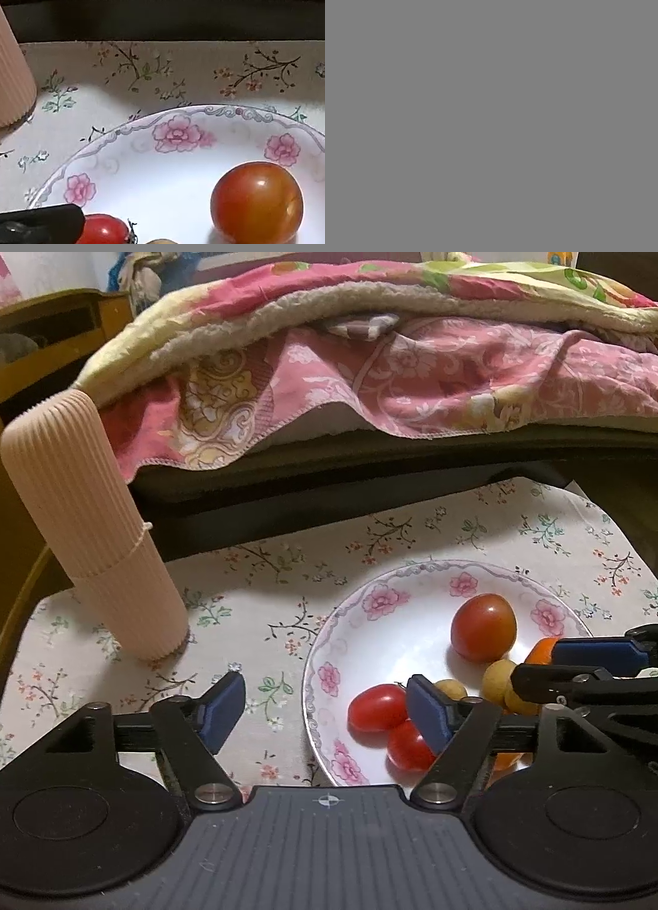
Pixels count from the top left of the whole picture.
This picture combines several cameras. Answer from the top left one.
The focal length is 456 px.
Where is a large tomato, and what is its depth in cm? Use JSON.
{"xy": [255, 205], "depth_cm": 19.1}
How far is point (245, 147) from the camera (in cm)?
24.3
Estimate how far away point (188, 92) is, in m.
0.31
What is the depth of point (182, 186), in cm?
24.4
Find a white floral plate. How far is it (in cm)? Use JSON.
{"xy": [160, 174], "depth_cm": 24.8}
